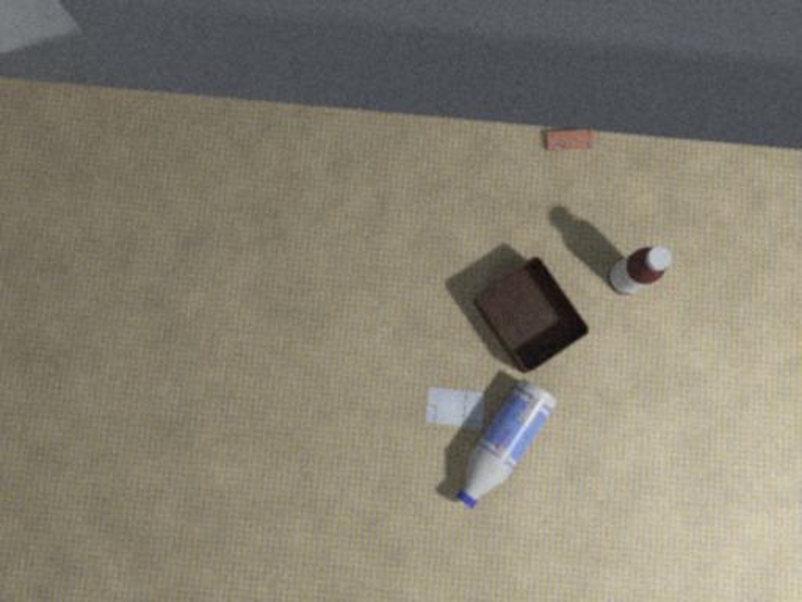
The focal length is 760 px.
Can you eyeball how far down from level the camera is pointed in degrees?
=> 82 degrees
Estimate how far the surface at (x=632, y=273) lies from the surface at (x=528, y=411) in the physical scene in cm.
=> 24.5 centimetres
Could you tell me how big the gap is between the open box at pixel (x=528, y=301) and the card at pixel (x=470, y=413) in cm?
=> 6.3 centimetres
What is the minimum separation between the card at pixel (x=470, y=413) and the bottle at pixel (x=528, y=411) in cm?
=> 1.6 centimetres
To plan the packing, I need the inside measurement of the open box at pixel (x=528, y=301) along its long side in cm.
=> 13.6 centimetres
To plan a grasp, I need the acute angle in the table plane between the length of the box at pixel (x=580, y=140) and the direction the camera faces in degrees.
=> 85 degrees
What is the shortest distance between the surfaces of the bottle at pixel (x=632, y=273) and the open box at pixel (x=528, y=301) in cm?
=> 7.9 centimetres
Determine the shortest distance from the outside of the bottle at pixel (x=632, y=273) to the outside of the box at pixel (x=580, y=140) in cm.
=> 19.0 centimetres
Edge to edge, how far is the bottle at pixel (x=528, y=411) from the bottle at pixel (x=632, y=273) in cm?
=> 19.8 centimetres
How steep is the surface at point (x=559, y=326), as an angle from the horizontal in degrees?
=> 0 degrees
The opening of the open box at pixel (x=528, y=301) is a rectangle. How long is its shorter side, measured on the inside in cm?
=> 11.0 centimetres
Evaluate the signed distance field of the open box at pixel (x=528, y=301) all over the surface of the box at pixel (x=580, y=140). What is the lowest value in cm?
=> 18.6 centimetres
